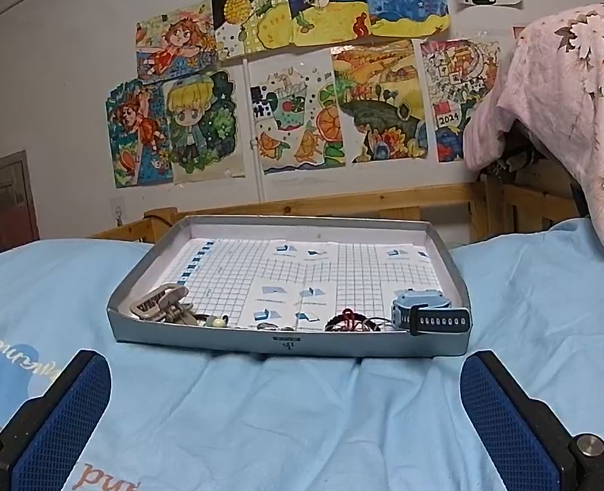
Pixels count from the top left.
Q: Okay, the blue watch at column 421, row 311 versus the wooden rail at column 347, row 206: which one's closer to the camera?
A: The blue watch is nearer.
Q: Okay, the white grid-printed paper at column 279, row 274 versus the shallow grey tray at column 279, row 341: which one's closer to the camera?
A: The shallow grey tray is nearer.
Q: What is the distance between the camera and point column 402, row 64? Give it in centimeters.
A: Depth: 114.4 cm.
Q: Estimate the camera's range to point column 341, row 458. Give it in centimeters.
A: Roughly 23.2 cm from the viewpoint.
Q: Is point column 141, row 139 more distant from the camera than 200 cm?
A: nope
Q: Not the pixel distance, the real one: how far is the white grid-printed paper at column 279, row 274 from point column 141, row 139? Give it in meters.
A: Looks like 1.068 m.
